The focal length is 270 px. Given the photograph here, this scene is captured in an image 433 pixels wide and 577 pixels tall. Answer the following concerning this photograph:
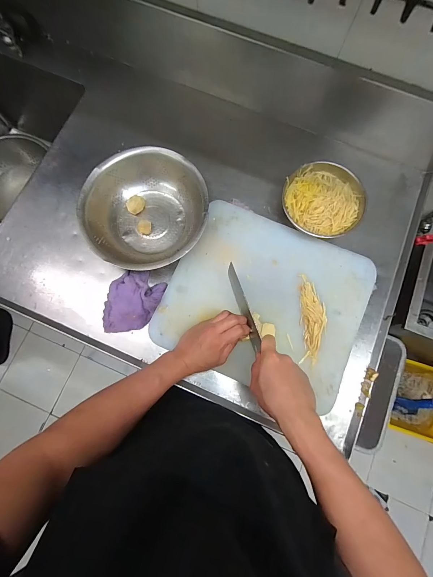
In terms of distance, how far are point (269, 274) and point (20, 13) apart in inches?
34.86

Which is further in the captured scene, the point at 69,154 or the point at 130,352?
the point at 69,154

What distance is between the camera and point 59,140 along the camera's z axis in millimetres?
660

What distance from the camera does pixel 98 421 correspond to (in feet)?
1.139

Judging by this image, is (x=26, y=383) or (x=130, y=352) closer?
(x=130, y=352)

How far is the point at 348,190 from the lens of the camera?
57.8 cm

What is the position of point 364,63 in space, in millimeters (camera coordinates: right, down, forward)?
(286, -437, 524)

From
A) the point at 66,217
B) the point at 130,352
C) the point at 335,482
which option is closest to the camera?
the point at 335,482

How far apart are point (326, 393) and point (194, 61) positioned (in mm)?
828

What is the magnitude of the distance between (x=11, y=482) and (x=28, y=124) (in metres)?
1.321

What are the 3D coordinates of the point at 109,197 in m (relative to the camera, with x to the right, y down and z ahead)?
(-0.237, -0.201, 0.598)

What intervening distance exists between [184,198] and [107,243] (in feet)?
0.652

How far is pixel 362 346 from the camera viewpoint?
56.8 cm

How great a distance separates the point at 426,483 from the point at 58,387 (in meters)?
1.857

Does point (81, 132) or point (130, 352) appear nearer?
point (130, 352)

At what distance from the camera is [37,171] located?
0.635 metres

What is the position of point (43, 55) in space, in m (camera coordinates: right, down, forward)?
(-0.478, -0.643, 0.749)

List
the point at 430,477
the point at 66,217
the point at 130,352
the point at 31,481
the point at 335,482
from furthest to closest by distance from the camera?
the point at 430,477 > the point at 66,217 > the point at 130,352 > the point at 335,482 > the point at 31,481

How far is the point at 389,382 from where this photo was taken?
2.980 feet

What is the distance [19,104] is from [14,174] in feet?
0.958

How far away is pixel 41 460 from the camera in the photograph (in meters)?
0.285

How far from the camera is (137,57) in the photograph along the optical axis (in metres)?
0.665

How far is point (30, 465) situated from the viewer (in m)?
0.278
